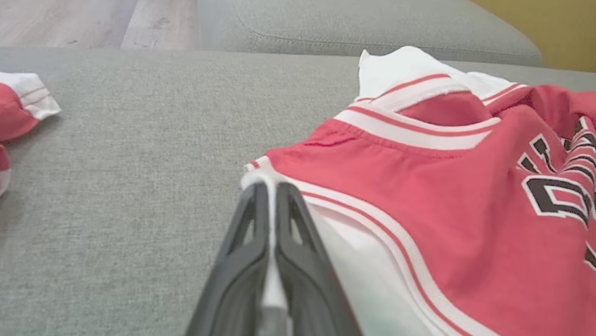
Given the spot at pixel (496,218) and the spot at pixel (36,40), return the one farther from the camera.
The spot at pixel (36,40).
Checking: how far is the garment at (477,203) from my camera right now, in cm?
18.0 centimetres.
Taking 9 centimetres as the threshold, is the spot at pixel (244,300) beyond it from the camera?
No.
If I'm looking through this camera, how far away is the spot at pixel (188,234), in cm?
17.2 centimetres.
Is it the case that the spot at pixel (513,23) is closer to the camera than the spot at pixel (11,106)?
No.
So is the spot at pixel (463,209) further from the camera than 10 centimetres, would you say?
Yes.
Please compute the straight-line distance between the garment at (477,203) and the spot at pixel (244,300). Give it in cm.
14.2 centimetres.
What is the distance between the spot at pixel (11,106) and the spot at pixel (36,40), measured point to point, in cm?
123.9 centimetres.
